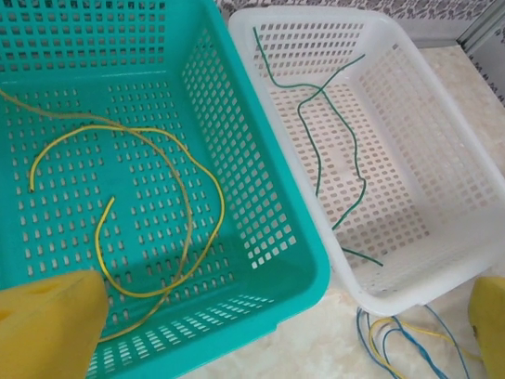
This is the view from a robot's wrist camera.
Input: Which way should I jog the tool to line it up with the white basket at (438,215), left or right? Reply in plain English.
Output: Right, judging by the image.
Input: side-to-side offset of the teal basket at (134,53) from fingertips
Reply in plain English.
Output: Estimate: 17.8 cm left.
Input: What's the remaining forward stroke to the white basket at (438,215)? Reply in plain English.
Output: Looks like 33.3 cm.
Input: How far forward is the teal basket at (134,53), measured from the fingertips along where the gripper points? Reply in plain English.
Output: Still 35.9 cm.
